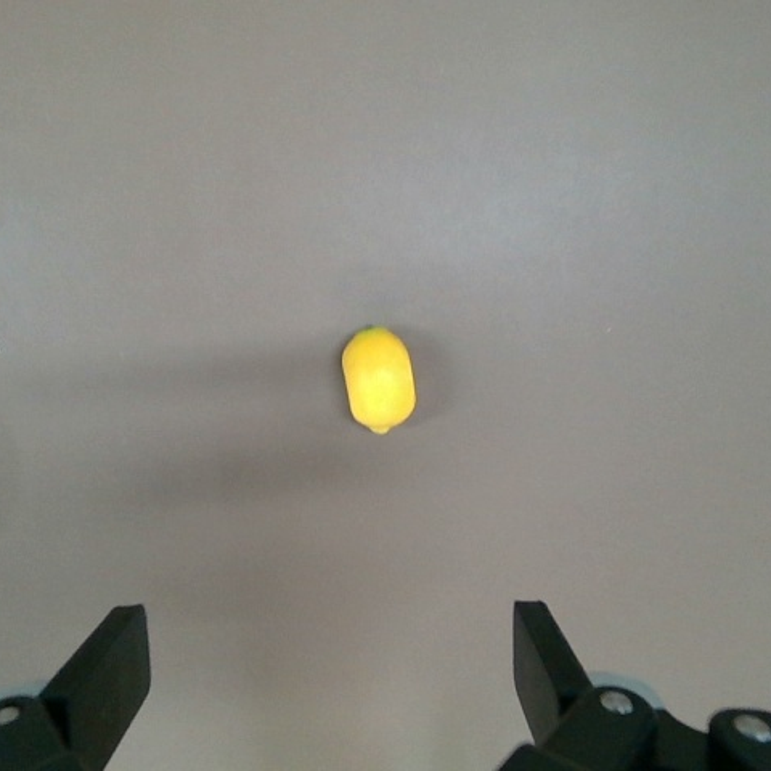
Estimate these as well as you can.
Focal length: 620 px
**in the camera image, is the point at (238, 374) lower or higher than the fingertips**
Higher.

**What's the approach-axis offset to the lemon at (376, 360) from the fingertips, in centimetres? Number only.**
33

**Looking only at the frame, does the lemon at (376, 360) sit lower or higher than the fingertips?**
Higher.

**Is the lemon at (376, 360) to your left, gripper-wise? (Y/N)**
N.

